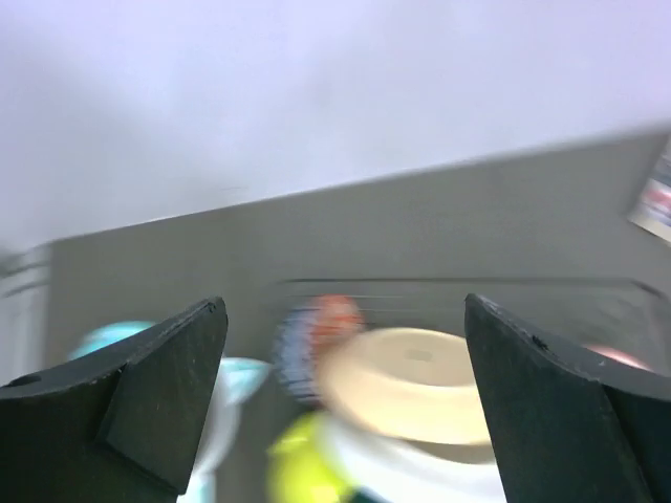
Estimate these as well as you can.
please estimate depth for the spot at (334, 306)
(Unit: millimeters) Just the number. 418
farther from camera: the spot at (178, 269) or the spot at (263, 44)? spot at (178, 269)
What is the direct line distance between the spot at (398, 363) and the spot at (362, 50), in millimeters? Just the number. 306
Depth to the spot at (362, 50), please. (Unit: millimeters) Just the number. 408
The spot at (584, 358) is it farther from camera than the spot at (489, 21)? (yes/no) No
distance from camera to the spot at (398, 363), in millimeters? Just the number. 373
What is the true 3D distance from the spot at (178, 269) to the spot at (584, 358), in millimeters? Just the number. 533
